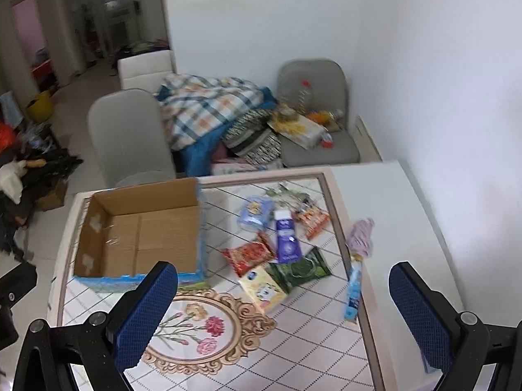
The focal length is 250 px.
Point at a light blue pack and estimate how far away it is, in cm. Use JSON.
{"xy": [255, 213], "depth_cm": 64.7}
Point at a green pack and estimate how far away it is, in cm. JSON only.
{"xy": [300, 270], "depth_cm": 54.0}
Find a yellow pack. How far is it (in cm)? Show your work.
Position in the image: (262, 287)
Edges: (249, 299), (274, 279)
Size in pixels = √((274 - 249)² + (299 - 279)²) = 32 px
Real size ≈ 6.7 cm
Depth = focal length · real size / size in pixels = 250 · 6.7 / 32 = 52.3 cm
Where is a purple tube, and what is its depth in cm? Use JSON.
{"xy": [286, 237], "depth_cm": 61.6}
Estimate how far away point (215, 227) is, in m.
0.64
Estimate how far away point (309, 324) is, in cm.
49.3
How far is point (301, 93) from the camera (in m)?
1.30
